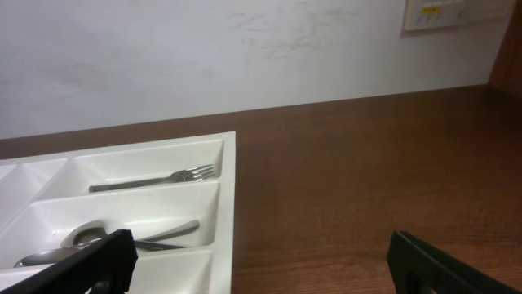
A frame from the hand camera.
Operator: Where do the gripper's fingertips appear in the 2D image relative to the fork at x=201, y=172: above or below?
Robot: Below.
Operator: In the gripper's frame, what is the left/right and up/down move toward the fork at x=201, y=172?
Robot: Left: 9.2 centimeters, down: 14.2 centimeters.
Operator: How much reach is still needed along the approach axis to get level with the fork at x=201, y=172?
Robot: ~29.3 centimeters.
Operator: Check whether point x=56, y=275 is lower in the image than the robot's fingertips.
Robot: Yes.
